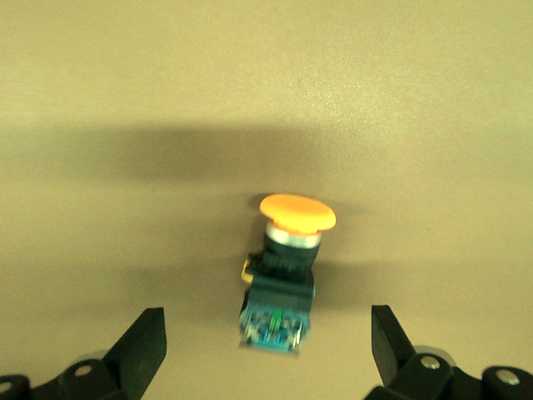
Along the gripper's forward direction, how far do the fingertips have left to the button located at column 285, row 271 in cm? 1.6 centimetres
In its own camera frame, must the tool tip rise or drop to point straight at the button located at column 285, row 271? up
